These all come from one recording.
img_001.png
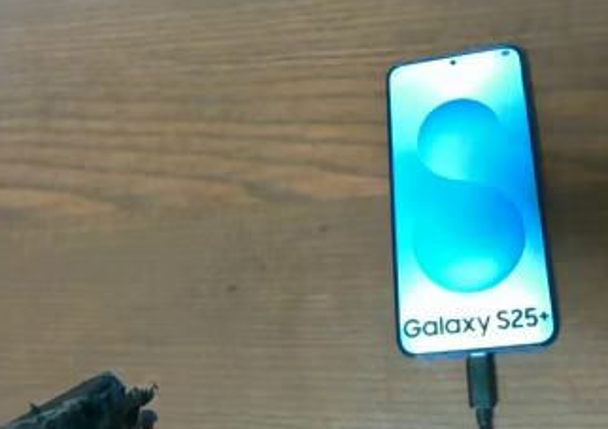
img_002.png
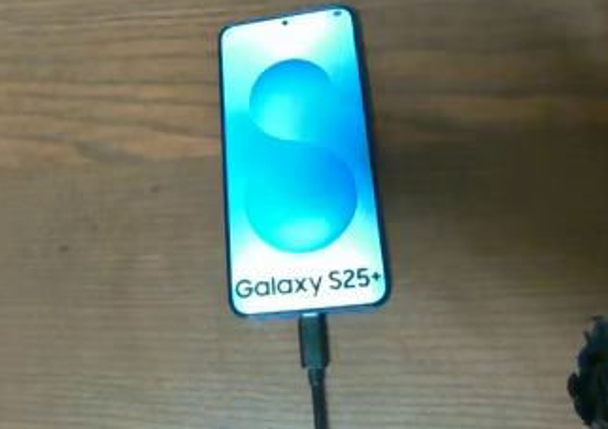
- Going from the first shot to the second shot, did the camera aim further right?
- Yes
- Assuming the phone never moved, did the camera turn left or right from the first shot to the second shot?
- Right
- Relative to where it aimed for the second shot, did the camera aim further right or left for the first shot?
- Left
